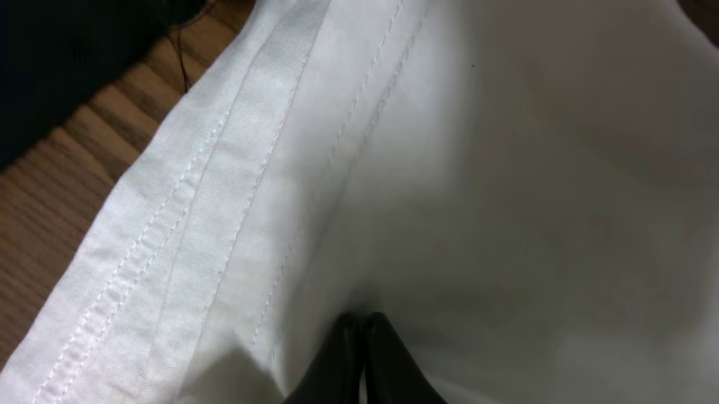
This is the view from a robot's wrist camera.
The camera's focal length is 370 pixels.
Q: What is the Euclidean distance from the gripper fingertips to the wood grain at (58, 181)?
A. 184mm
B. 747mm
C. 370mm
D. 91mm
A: D
